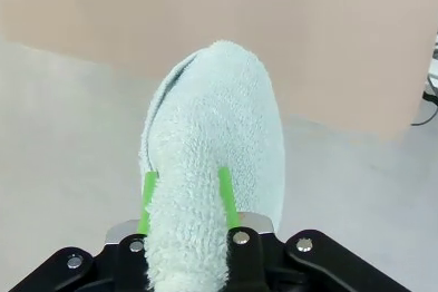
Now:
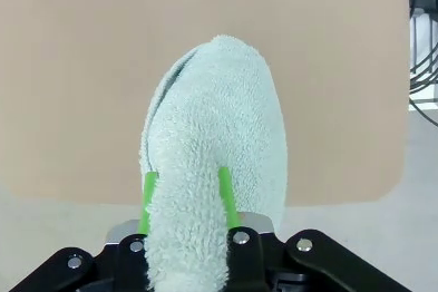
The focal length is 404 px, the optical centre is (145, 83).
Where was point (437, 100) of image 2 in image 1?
out of view
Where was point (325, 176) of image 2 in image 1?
[343, 93]
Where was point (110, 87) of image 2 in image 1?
out of view
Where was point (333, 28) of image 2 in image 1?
out of view
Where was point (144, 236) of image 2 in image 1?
on the gripper
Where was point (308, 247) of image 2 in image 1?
on the gripper
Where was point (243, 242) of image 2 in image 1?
on the gripper
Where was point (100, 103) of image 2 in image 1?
out of view
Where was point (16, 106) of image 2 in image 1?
out of view
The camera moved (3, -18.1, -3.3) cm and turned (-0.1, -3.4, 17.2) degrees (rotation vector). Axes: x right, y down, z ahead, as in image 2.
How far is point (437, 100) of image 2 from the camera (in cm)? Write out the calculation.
In image 1: out of view, so can't triangulate
Estimated depth ~ 51.1 cm
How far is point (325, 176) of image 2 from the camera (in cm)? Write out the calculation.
In image 1: (343, 93)
Lens distortion: too large to triangulate
Estimated depth ~ 46.6 cm
